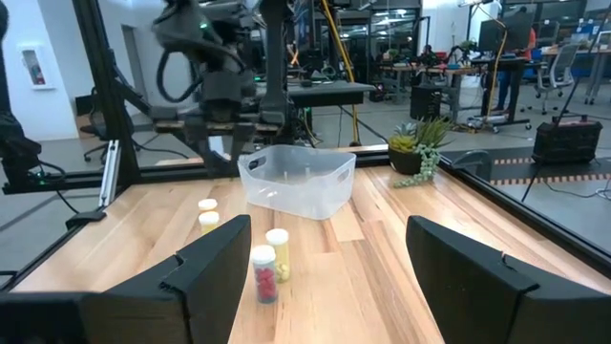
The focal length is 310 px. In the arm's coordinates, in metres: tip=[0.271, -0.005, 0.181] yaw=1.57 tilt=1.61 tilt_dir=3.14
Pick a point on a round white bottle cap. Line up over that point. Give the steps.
Round white bottle cap: pixel (206, 204)
Spot straight below the gripper: below the picture
Offset right in the picture ≈ -0.159 m
Offset up in the picture ≈ 0.325 m
Picture right, in the arm's axes = (cos(yaw), sin(yaw)) = (cos(1.57), sin(1.57)) = (0.001, 1.000)
Picture up, in the arm's axes = (-sin(yaw), cos(yaw)) = (-1.000, 0.001)
Move = offset right × picture right + offset up × picture up = -0.159 × (0.001, 1.000) + 0.325 × (-1.000, 0.001) = (-0.325, -0.159) m
New position = tip + move = (0.271, -0.005) + (-0.325, -0.159) = (-0.054, -0.164) m
Distance to move = √((-0.325)² + (-0.159)²) = 0.362 m
Already lined up (within 0.02 m)? 0.362 ≥ 0.02, so no
